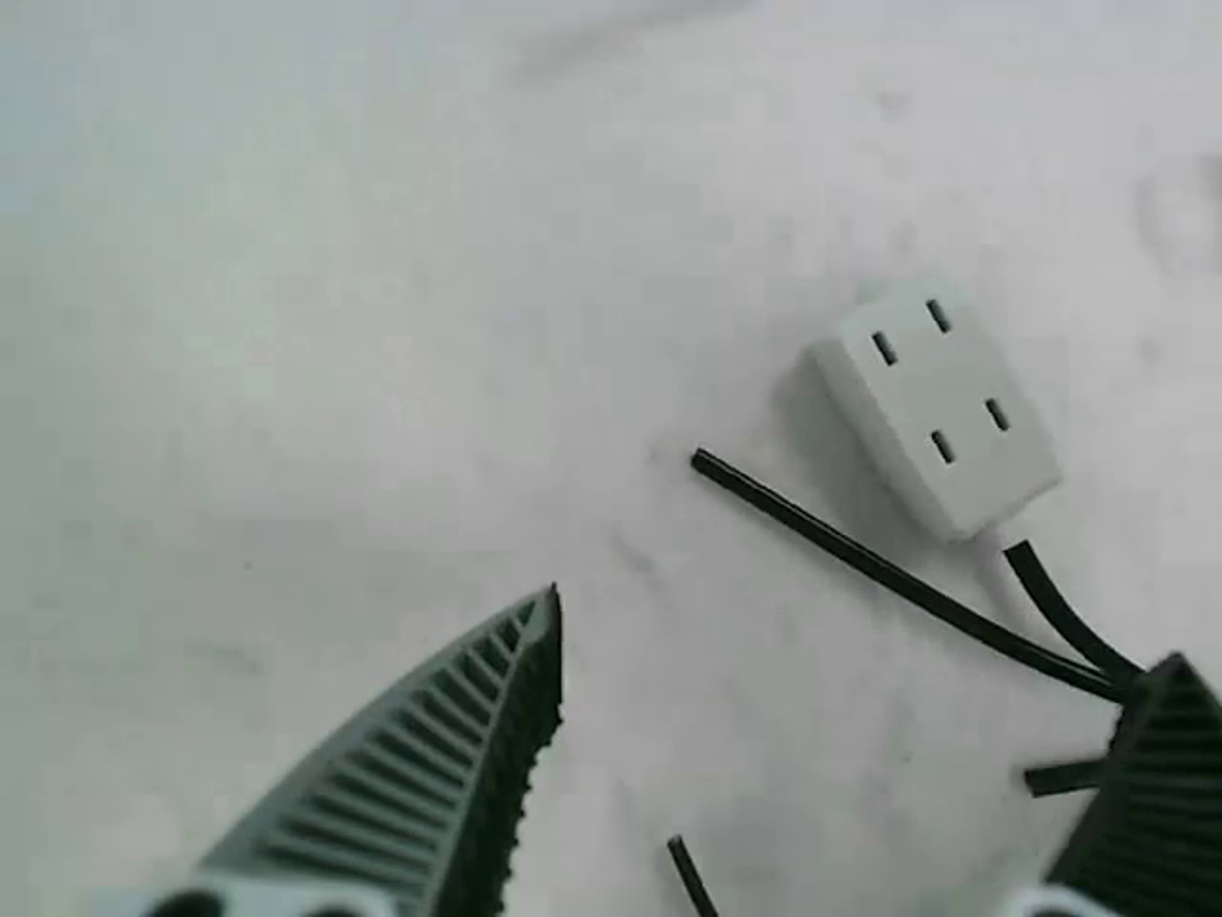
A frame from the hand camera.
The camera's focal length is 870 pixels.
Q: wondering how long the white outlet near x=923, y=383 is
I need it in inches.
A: approximately 1.9 inches
